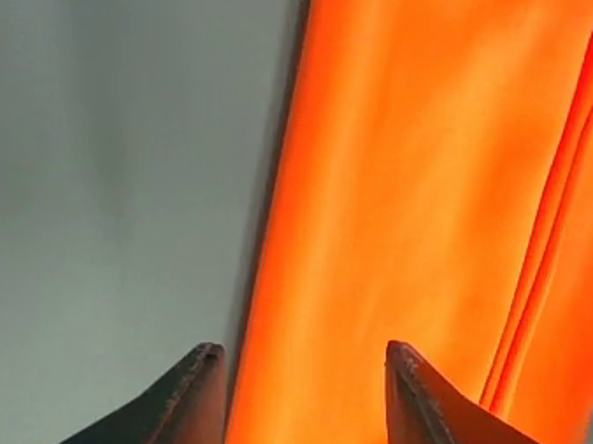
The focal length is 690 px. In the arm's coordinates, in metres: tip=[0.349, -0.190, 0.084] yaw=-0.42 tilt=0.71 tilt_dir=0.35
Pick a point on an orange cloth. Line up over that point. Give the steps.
Orange cloth: at (430, 165)
Where the gripper would land: (182, 259)
Offset right in the picture ≈ 0.085 m
Offset up in the picture ≈ 0.019 m
Picture right, in the arm's axes = (cos(yaw), sin(yaw)) = (cos(-0.42), sin(-0.42)) = (0.913, -0.408)
Picture up, in the arm's axes = (-sin(yaw), cos(yaw)) = (0.408, 0.913)
Move = offset right · picture right + offset up · picture up = 0.085 · (0.913, -0.408) + 0.019 · (0.408, 0.913) = (0.085, -0.017) m
Goal = tip + move = (0.349, -0.190) + (0.085, -0.017) = (0.434, -0.207) m
Length of the move = √(0.085² + (-0.017)²) = 0.087 m
Lined up before the move (within 0.02 m)? 0.087 ≥ 0.02, so no
